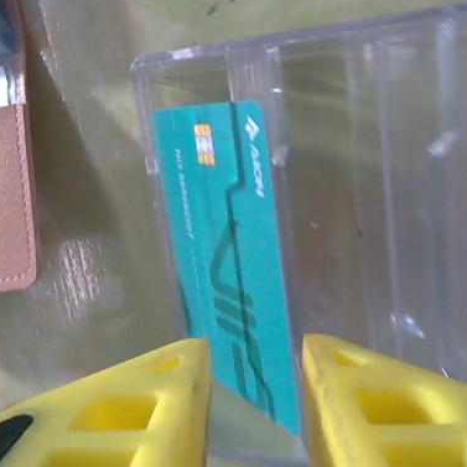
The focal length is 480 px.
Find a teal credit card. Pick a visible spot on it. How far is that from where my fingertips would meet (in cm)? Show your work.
Where the fingertips would meet: at (256, 359), depth ≈ 9.3 cm
Teal credit card: at (217, 187), depth ≈ 12.5 cm
Ahead = object depth - fingertip depth = 12.5 - 9.3 = 3.2 cm
Right of the fingertips ≈ -1.0 cm
Down from the fingertips ≈ -3.2 cm
Total distance = sqrt(ahead^2 + right^2 + down^2) = sqrt(3.2^2 + (-1.0)^2 + (-3.2)^2) = 4.6 cm
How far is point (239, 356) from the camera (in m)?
0.13
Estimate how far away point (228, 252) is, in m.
0.13
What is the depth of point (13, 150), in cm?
15.3
